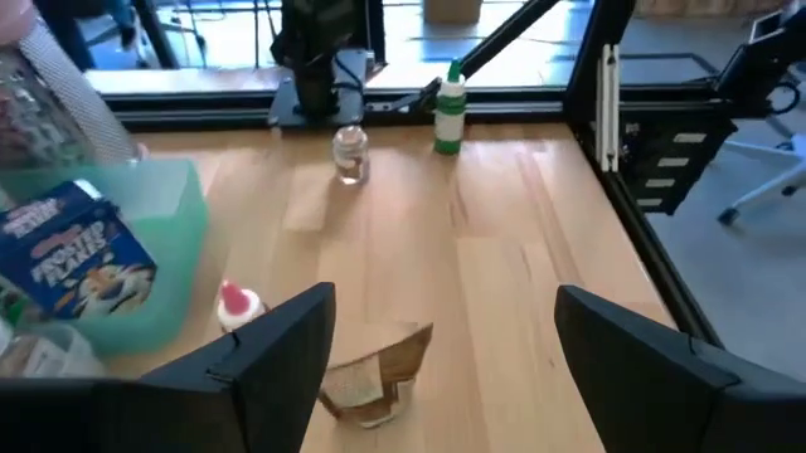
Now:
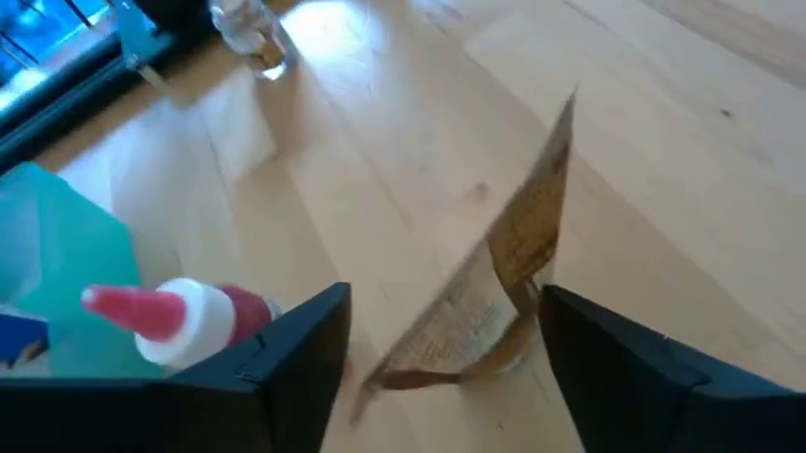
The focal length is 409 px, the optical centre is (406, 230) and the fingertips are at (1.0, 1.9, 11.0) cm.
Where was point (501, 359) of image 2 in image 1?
[364, 416]
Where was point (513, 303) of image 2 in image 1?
[382, 390]
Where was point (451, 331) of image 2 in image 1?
[349, 383]
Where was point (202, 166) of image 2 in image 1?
[273, 208]
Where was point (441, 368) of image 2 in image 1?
[334, 398]
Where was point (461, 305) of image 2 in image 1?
[358, 373]
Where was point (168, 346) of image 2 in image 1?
[233, 318]
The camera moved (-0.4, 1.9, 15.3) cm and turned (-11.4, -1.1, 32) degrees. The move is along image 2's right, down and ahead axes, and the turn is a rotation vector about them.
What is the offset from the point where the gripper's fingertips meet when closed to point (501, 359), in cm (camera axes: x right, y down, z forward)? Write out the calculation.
Same point in image 1: (364, 416)
Lens distortion: small
With the camera's turn undone = (364, 416) rotated by (11.4, 1.1, -32) degrees = (451, 321)
Parallax in x = 451 - 501 = -50 px
Pixels from centre = 451 - 406 = 45 px
Depth = (focal length * move right - pixels from centre * move ahead) / parallax = (409 * (-0.4) - 45 * 15.3) / (-50) = (-163.6 - 688.5) / (-50) = -852.1 / (-50) = 17.0 cm
Right of the camera = (x - centre x) * depth / focal length = (501 - 406) * 17.0 / 409 = 3.9 cm
Down from the camera = (y - centre y) * depth / focal length = (359 - 230) * 17.0 / 409 = 5.4 cm
Offset = (right, down, depth) - fingertips = (3.9, 5.4, 17.0) - (1.0, 1.9, 11.0) = (2.9, 3.5, 6.0) cm
Between the fingers? no
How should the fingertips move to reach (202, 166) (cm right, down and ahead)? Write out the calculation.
Same point in image 1: (273, 208)
Lens distortion: small
With the camera's turn undone = (273, 208) rotated by (11.4, 1.1, -32) degrees = (266, 203)
Parallax in x = 266 - 202 = 64 px
Pixels from centre = 266 - 406 = -140 px
Depth = (focal length * move right - pixels from centre * move ahead) / parallax = (409 * (-0.4) - (-140) * 15.3) / 64 = (-163.6 - (-2142)) / 64 = 1978.4 / 64 = 30.9 cm
Right of the camera ≈ -15.6 cm
Down from the camera ≈ -4.9 cm
Offset = (right, down, depth) - fingertips = (-15.6, -4.9, 30.9) - (1.0, 1.9, 11.0) = (-16.6, -6.8, 19.9) cm
Between the fingers? no
